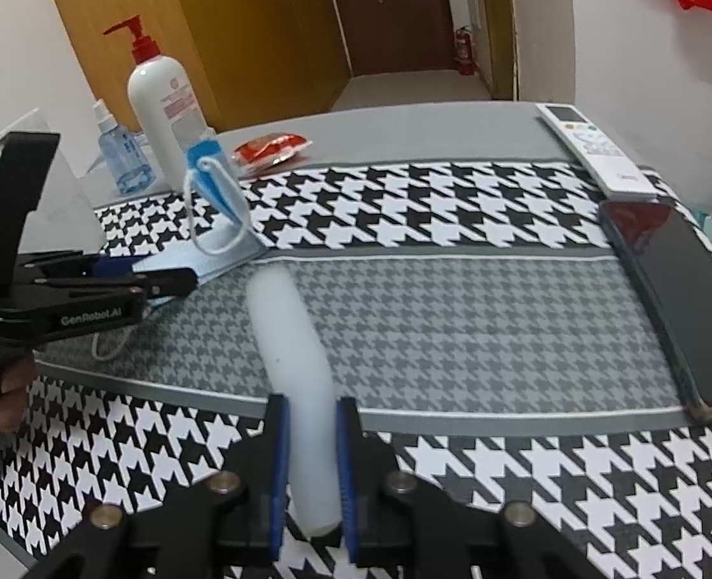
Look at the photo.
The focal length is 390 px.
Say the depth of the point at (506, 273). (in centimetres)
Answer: 21.4 cm
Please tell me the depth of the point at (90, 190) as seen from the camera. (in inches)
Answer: 19.0 in
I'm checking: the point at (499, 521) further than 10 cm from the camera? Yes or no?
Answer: No
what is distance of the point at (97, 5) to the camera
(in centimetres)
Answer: 97.2 cm
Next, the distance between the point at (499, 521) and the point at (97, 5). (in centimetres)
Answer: 180.7 cm
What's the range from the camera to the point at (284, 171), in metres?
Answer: 0.356 m
